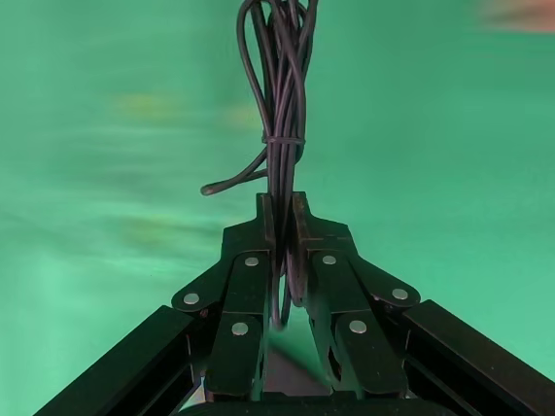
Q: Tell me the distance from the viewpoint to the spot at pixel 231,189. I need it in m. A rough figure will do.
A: 0.20 meters
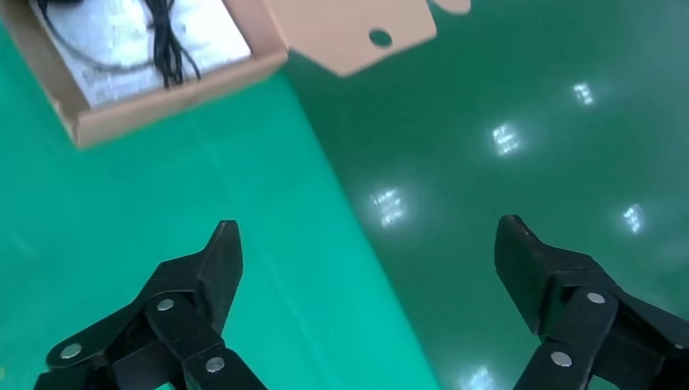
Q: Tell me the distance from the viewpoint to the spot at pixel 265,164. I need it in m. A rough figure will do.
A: 0.41 meters
